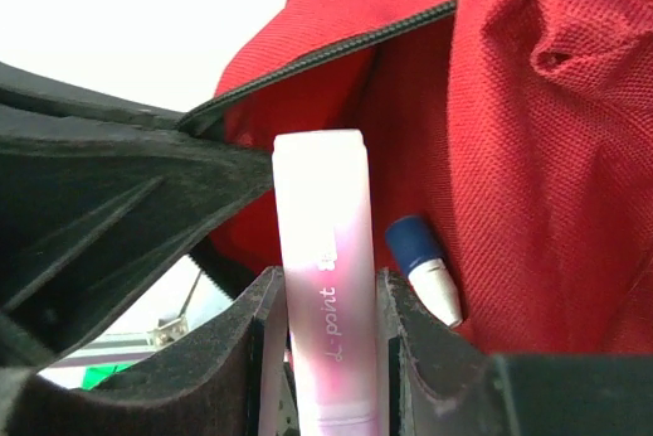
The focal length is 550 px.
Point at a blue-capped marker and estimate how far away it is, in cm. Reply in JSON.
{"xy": [409, 238], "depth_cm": 24.0}
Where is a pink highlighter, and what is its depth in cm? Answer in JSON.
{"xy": [317, 159], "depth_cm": 13.3}
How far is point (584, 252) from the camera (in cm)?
12.7
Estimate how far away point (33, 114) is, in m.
0.122
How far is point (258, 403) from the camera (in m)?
0.095
